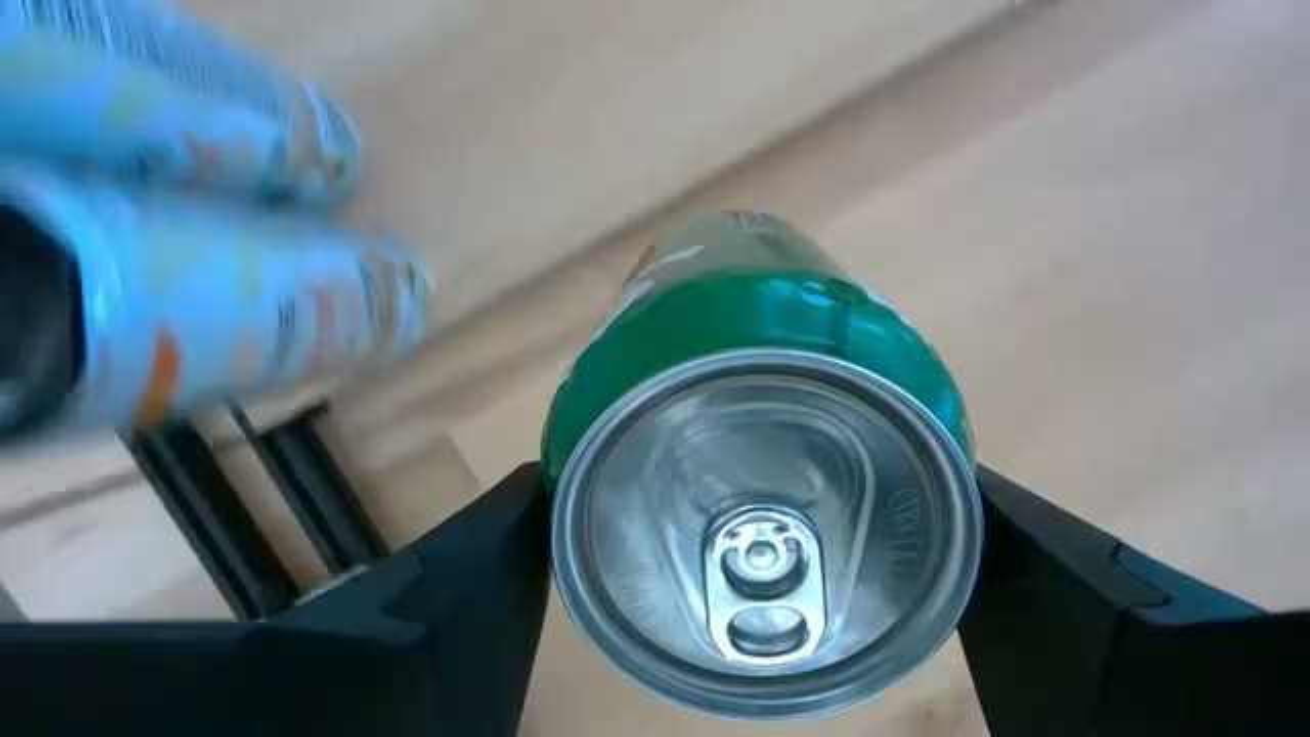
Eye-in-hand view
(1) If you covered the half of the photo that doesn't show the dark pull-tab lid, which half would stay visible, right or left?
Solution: left
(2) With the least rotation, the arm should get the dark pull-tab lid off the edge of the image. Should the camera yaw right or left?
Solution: right
